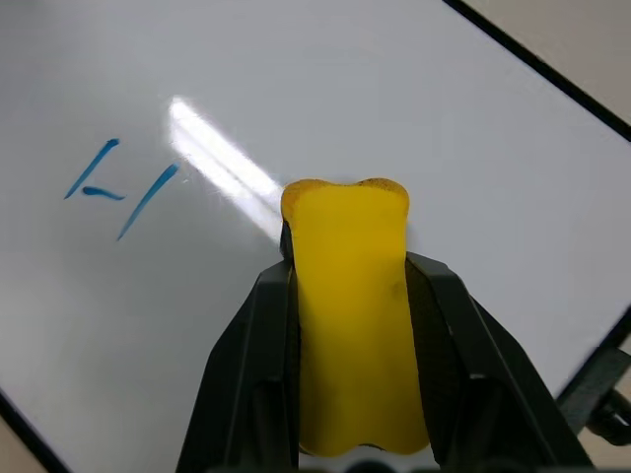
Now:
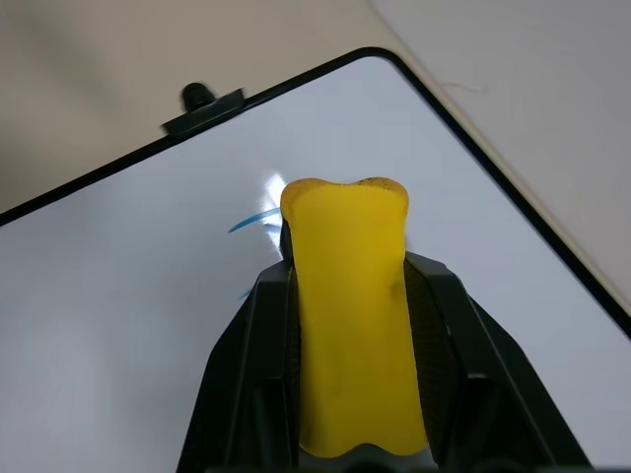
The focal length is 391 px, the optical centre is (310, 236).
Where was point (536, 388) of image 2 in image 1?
on the gripper
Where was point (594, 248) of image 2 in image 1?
out of view
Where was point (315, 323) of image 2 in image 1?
moved
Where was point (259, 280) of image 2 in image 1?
on the gripper
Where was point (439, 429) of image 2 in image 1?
on the gripper
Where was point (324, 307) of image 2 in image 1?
moved
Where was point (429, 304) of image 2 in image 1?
on the gripper
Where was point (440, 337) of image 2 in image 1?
on the gripper
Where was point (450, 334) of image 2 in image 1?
on the gripper
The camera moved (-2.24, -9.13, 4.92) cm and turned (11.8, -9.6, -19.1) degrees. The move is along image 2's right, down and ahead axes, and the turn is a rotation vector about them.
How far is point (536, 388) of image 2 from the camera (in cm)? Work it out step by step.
In image 1: it moves with the camera, so can't triangulate
Depth ~ 6.1 cm
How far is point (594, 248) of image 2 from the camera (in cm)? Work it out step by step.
In image 1: out of view, so can't triangulate
Depth ~ 12.3 cm
